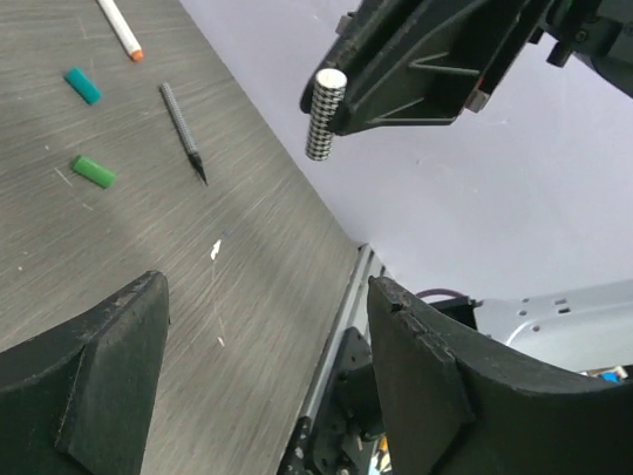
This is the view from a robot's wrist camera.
Question: What depth would a depth sensor at the camera report for point column 127, row 429 in centimeters? A rough figure will do. Just the number.
Answer: 11

Question: Tell me the distance between point column 108, row 341 and point column 148, row 69. Measure in centimeters. A rough figure will do. Just the number.
Answer: 47

Question: What's the camera-distance offset of point column 406, row 160 beyond point column 96, row 219 in centimeters? A rough figure will do. Just the number.
Answer: 35

Question: Please compute the straight-line distance between point column 235, row 136 and point column 127, row 429. Measure in centimeters. A rough figure will do. Just the number.
Answer: 51

Question: What's the distance to point column 355, row 106 from the camera position in centimeters? A rough figure will do. Just the number.
Answer: 17

